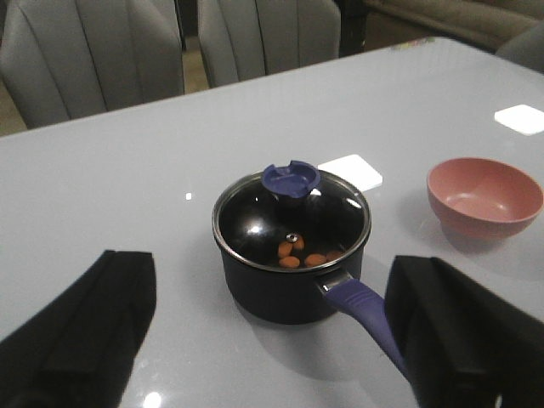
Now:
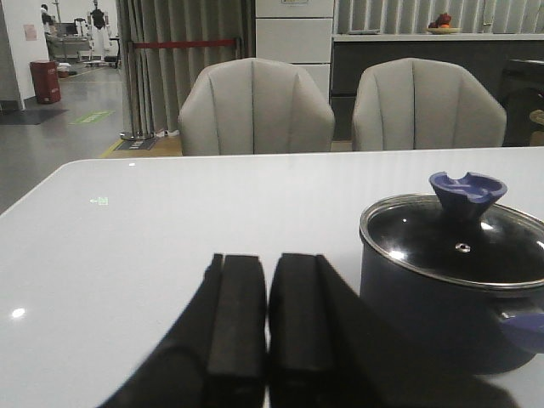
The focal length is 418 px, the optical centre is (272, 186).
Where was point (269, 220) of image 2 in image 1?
[133, 201]
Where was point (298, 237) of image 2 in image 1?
[165, 215]
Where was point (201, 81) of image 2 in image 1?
[12, 17]
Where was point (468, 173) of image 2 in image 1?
[292, 161]
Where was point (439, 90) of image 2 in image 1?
out of view
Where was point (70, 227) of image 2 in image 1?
out of view
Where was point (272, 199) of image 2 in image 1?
[132, 172]
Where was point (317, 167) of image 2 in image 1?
[171, 118]
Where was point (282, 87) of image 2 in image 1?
[114, 11]
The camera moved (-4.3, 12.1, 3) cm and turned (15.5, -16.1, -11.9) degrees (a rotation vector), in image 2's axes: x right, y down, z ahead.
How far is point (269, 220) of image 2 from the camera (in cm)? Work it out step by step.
In image 1: (133, 201)
Lens distortion: small
Corrected for the turn = (133, 201) rotated by (-15.5, 16.1, 11.9) degrees = (240, 297)
Parallax in y = 297 - 220 = 77 px
Pixels from centre = 297 - 186 = 111 px
Depth = (focal length * move down - pixels from centre * move ahead) / parallax = (418 * 12.1 - 111 * 3) / 77 = (5057.8 - 333) / 77 = 4724.8 / 77 = 61.4 cm
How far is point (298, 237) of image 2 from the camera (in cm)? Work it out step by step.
In image 1: (165, 215)
Lens distortion: small
Corrected for the turn = (165, 215) rotated by (-15.5, 16.1, 11.9) degrees = (267, 319)
Parallax in y = 319 - 237 = 82 px
Pixels from centre = 319 - 186 = 133 px
Depth = (focal length * move down - pixels from centre * move ahead) / parallax = (418 * 12.1 - 133 * 3) / 82 = (5057.8 - 399) / 82 = 4658.8 / 82 = 56.8 cm
